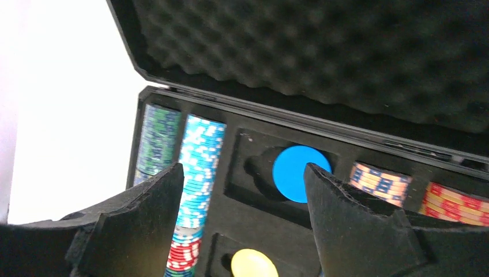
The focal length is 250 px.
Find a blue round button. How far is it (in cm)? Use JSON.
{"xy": [299, 155], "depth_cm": 21.4}
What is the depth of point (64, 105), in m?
0.39
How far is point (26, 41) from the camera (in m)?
0.42
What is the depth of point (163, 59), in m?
0.25
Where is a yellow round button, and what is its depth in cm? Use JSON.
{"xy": [252, 265], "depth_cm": 24.8}
